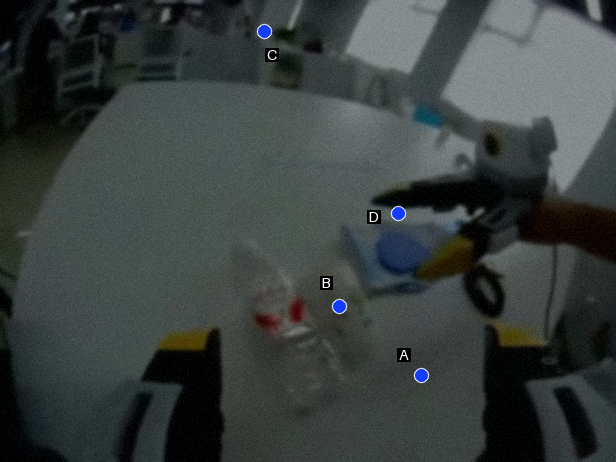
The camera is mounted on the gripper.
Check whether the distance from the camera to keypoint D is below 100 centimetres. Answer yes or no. Yes.
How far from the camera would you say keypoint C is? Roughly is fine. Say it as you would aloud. Three hundred eighty-two centimetres.
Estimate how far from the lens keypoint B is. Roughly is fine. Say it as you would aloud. Twenty-two centimetres.
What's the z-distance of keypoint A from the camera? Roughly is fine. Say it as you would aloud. Twenty-four centimetres.
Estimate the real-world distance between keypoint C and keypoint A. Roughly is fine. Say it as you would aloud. Five hundred fifty-three centimetres.
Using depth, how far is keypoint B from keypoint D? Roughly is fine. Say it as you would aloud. Thirty-one centimetres.
